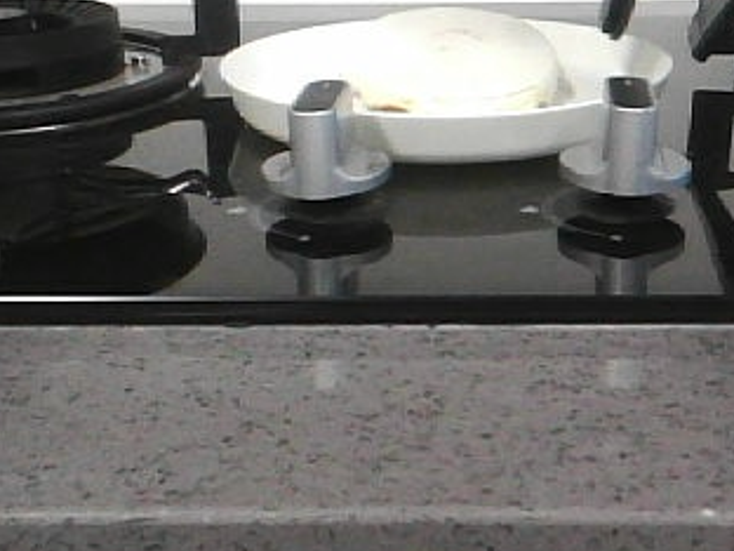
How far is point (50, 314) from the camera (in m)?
0.31
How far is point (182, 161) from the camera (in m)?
0.83
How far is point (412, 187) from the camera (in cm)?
40.8
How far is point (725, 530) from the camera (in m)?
0.23
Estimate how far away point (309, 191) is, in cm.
34.9
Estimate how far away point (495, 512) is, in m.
0.23
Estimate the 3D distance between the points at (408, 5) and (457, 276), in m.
0.20
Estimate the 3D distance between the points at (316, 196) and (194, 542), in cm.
14.2
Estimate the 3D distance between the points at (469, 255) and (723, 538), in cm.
63.3
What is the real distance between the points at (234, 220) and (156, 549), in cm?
63.0
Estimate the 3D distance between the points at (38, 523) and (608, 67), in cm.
35.9
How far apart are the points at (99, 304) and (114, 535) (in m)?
0.10
